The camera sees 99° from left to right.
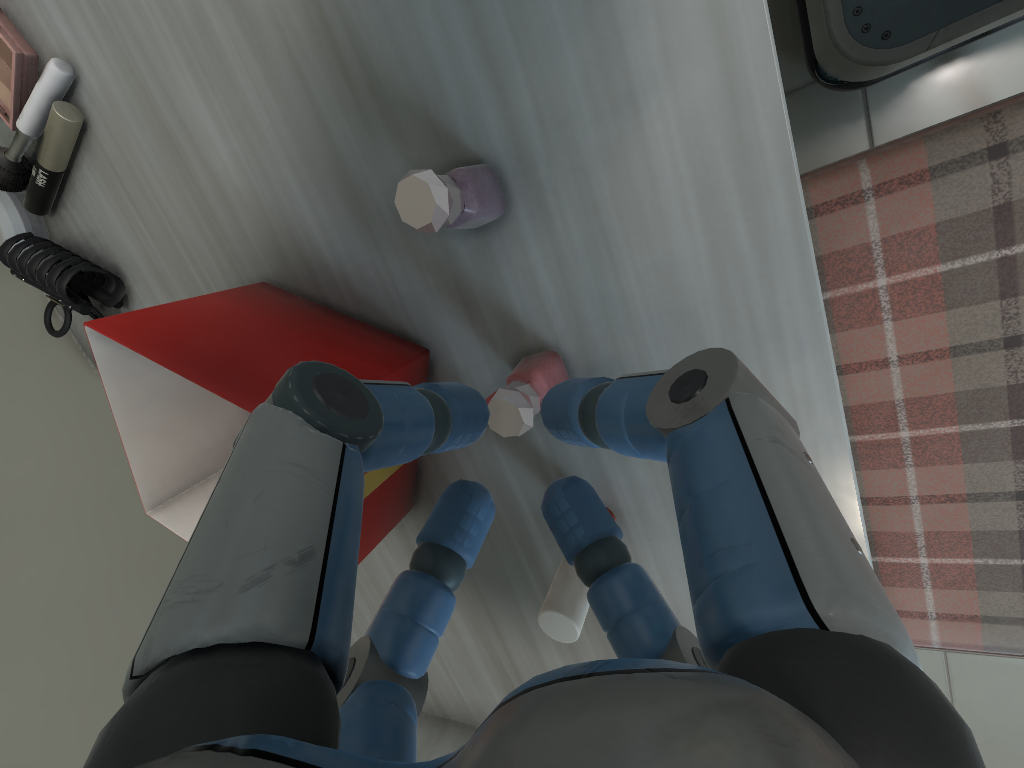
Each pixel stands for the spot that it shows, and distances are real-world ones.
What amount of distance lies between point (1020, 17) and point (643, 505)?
2.582 ft

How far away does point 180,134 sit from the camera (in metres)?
0.263

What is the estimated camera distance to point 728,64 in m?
0.147

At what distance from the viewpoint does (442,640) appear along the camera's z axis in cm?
36.9

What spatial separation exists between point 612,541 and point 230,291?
25.8 cm

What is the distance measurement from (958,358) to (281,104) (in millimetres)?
538

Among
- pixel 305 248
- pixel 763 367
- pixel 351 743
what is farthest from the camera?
pixel 305 248

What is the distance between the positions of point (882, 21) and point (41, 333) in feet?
2.994

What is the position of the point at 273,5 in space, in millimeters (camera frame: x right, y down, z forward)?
(-113, -179, 206)

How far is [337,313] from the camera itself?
264 millimetres

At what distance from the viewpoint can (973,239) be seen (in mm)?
339

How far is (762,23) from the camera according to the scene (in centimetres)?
13.9

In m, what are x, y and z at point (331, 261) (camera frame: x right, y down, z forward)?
(-0.105, -0.072, 0.254)

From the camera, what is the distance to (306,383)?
0.082 metres

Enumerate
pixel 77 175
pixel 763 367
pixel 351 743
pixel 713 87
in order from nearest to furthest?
pixel 351 743 → pixel 713 87 → pixel 763 367 → pixel 77 175

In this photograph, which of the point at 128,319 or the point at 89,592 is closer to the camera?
the point at 128,319

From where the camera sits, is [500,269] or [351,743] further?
[500,269]

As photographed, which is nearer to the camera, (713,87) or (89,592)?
(713,87)

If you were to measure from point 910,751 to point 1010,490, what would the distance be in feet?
1.820

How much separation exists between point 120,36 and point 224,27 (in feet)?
0.292

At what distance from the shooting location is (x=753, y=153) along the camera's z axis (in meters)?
0.153

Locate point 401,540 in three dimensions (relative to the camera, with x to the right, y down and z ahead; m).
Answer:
(-0.085, 0.121, 0.336)

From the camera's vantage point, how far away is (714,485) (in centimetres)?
6.5
